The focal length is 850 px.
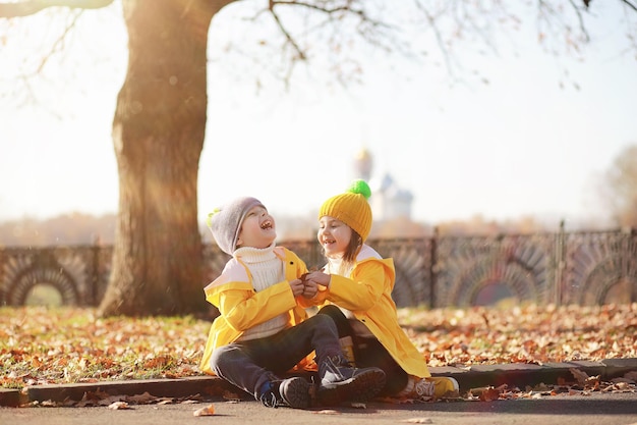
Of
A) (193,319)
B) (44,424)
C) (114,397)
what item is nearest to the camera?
(44,424)

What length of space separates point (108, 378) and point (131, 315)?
5.53m

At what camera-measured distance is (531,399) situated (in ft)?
18.6

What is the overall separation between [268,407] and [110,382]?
1.18m

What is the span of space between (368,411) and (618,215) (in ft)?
170

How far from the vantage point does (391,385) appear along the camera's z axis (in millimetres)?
5488

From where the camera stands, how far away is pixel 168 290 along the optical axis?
11500 mm

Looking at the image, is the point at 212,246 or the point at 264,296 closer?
the point at 264,296

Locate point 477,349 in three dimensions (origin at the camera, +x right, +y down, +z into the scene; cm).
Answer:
(155, 133, 831)

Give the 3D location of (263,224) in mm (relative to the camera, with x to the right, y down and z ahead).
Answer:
(-350, 77, 5375)

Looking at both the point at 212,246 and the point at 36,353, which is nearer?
the point at 36,353

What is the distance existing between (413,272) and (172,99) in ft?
25.5

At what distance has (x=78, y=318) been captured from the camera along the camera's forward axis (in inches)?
476

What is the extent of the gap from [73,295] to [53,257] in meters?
1.11

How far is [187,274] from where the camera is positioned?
11.7 meters

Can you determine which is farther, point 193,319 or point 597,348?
point 193,319

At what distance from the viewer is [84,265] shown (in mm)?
18375

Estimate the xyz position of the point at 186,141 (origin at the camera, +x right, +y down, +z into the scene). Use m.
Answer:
(-1.79, -0.97, 11.59)

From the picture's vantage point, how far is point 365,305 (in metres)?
5.27

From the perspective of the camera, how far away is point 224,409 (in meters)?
5.27

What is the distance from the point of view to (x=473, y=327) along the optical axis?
1105 cm

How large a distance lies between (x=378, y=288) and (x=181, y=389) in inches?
61.0

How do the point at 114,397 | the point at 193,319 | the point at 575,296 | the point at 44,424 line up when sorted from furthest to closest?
the point at 575,296 → the point at 193,319 → the point at 114,397 → the point at 44,424
